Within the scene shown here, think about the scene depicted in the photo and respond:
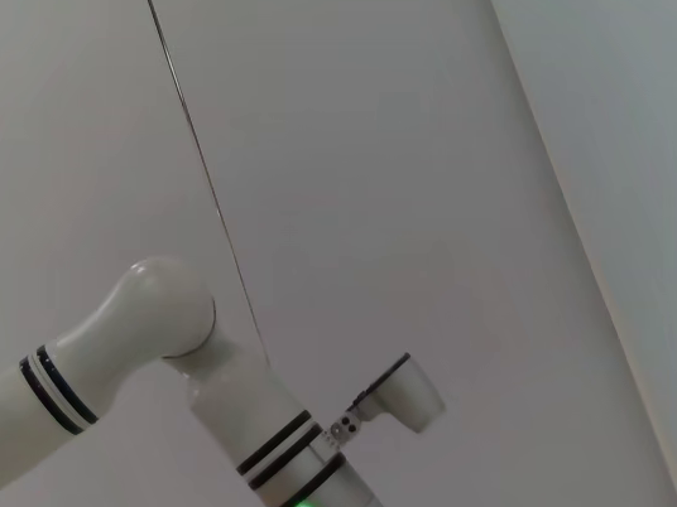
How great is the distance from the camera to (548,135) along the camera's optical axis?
898 mm

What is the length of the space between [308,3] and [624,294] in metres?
0.490

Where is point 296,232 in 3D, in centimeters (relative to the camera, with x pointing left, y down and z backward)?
(4.7, -2.3, -85.7)

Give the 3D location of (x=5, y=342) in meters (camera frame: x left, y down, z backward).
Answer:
(0.338, 0.091, -0.789)

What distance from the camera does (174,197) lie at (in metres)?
0.840

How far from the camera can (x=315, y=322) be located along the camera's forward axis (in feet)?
2.775

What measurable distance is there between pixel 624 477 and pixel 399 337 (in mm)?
301

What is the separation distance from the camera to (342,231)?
2.840ft

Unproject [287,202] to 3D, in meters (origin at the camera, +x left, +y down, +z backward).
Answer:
(0.058, -0.058, -0.860)

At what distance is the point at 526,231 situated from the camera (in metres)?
0.897

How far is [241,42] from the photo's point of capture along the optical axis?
882 mm

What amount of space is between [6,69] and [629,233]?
68.6 cm

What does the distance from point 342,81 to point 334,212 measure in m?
0.157

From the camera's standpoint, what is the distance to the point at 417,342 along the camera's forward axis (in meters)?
0.861

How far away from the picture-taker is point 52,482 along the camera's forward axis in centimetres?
77.8

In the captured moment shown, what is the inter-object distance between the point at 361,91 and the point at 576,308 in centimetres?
35.7

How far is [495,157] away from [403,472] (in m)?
0.379

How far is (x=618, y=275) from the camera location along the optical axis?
83.9 centimetres
